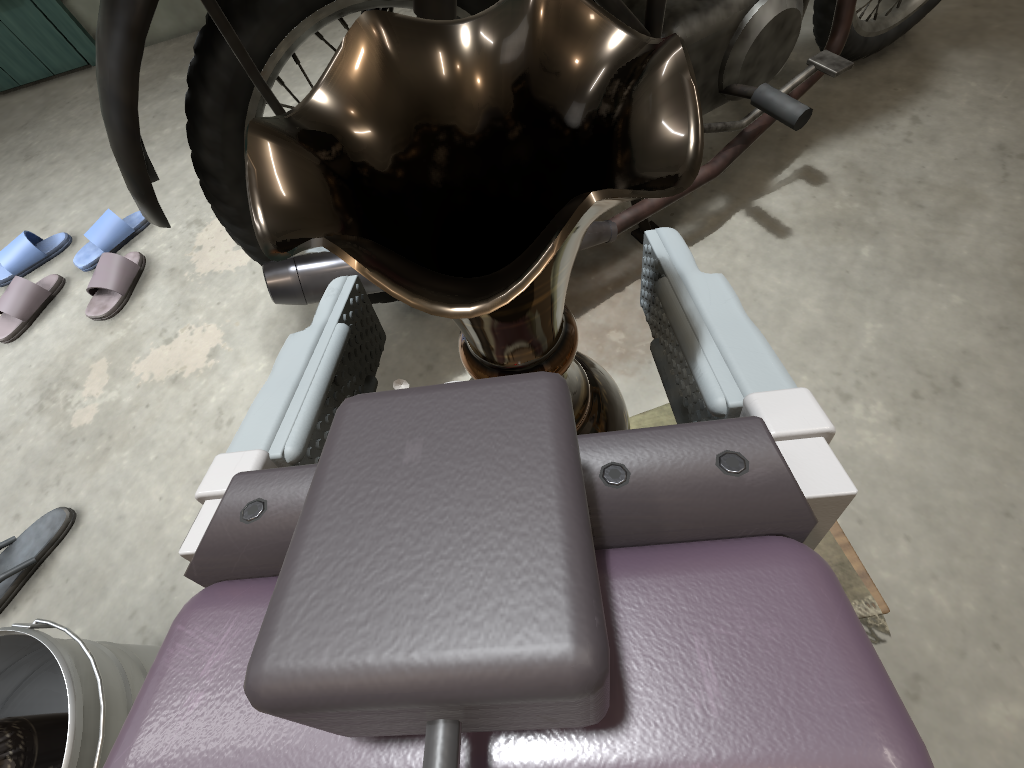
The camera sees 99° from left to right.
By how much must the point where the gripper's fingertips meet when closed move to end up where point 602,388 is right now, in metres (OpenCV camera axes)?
(0.043, 0.036, 0.039)

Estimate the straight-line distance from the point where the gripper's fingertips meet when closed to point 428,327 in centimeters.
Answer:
78.5

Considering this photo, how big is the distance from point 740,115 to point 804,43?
336 millimetres

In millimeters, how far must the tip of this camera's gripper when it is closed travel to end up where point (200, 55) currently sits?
584

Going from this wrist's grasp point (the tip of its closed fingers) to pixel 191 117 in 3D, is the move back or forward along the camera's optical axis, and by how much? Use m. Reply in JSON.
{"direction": "forward", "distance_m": 0.372}

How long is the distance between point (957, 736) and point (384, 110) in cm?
85.0

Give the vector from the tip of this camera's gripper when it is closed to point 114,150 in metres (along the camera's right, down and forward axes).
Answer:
(-0.450, -0.233, 0.347)

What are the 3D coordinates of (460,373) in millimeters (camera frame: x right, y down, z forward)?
(-100, -20, 854)

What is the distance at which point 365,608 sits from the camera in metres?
0.04

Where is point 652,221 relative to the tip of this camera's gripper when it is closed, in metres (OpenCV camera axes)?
(0.305, -0.316, 0.792)

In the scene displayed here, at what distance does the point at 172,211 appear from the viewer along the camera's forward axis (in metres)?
1.24

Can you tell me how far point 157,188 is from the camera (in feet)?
4.26

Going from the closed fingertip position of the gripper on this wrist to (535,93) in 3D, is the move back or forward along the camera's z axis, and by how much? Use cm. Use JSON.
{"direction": "back", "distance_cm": 5.4}

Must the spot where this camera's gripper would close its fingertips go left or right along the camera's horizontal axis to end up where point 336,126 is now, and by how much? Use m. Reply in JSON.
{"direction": "left", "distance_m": 0.036}

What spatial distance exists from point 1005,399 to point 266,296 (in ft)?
4.61

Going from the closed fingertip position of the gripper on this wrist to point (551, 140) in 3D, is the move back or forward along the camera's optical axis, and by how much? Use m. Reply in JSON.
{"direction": "back", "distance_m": 0.049}

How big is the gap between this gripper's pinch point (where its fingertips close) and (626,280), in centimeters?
79.8

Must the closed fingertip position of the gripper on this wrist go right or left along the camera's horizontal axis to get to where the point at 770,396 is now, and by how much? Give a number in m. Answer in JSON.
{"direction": "right", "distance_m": 0.053}

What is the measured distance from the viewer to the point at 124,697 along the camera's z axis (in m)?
0.51

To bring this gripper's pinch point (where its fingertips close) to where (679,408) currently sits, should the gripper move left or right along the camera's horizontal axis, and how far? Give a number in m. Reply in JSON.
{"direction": "right", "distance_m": 0.048}
